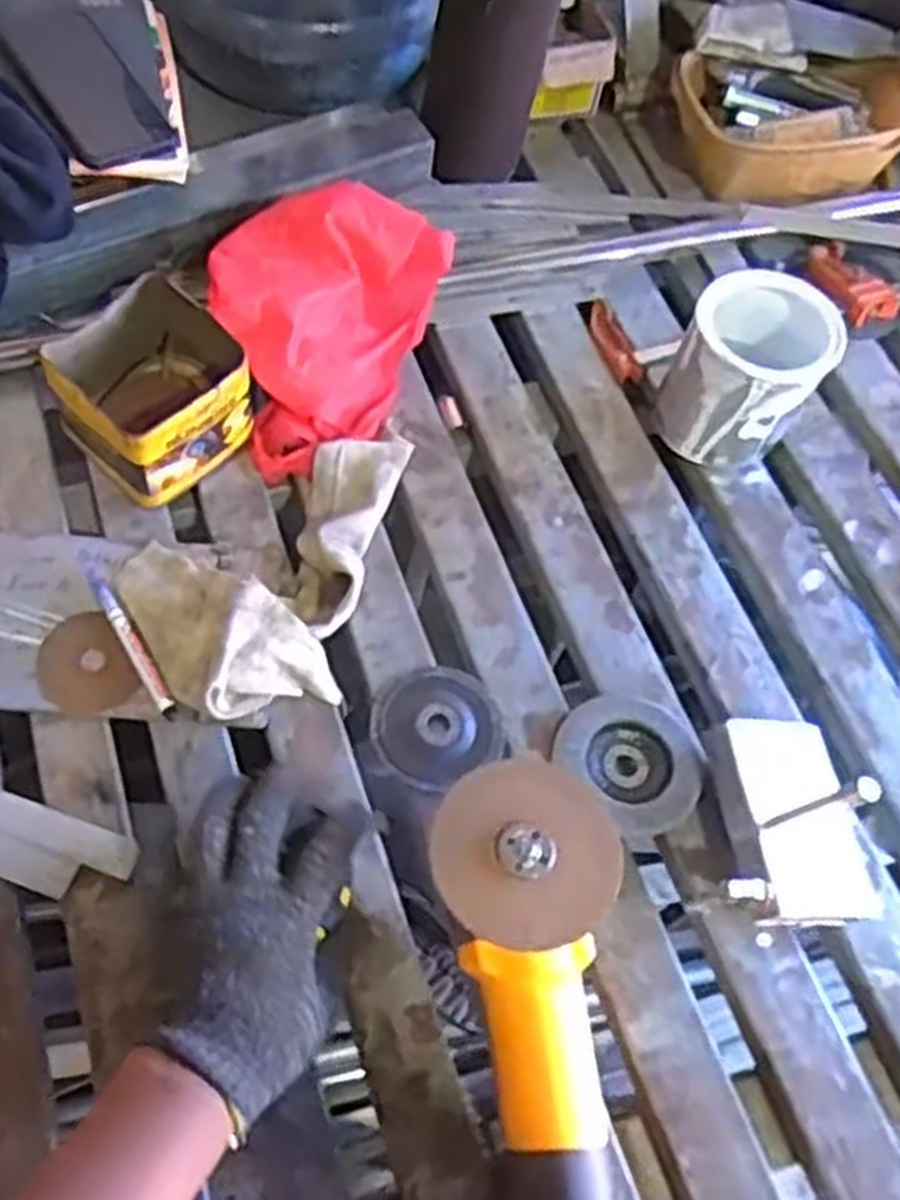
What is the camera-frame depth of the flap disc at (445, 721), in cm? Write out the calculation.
Opposite edges: (379, 758), (489, 694)
Physical size parallel to the image plane ≈ 8.6 cm
Apparent size = √((489 - 379)² + (758 - 694)²) = 127 px
Focal length ≈ 1040 px
Depth = focal length × physical size / apparent size = 1040 × 8.6 / 127 = 70.4 cm
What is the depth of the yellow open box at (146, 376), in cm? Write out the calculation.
Opposite edges: (101, 311), (213, 472)
Physical size parallel to the image plane ≈ 14.5 cm
Apparent size = √((213 - 101)² + (472 - 311)²) = 196 px
Depth = focal length × physical size / apparent size = 1040 × 14.5 / 196 = 76.9 cm
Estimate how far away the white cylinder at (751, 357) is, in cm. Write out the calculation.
Opposite edges: (807, 281), (671, 450)
Physical size parallel to the image plane ≈ 16.2 cm
Apparent size = √((807 - 671)² + (450 - 281)²) = 217 px
Depth = focal length × physical size / apparent size = 1040 × 16.2 / 217 = 77.6 cm
